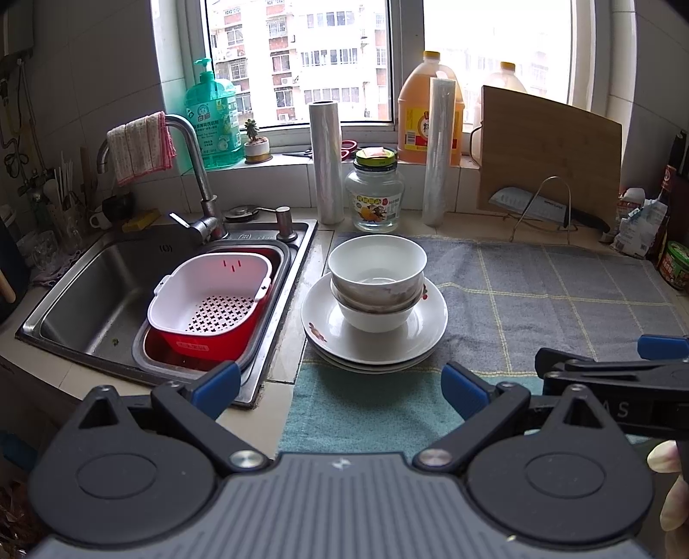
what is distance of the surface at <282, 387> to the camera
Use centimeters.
Approximately 37.1 cm.
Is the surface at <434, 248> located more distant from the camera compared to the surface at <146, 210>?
No.
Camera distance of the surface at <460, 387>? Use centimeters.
Approximately 12.1 cm.
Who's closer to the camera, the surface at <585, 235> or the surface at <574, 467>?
The surface at <574, 467>.
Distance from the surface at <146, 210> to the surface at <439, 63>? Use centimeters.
Approximately 82.0 cm.
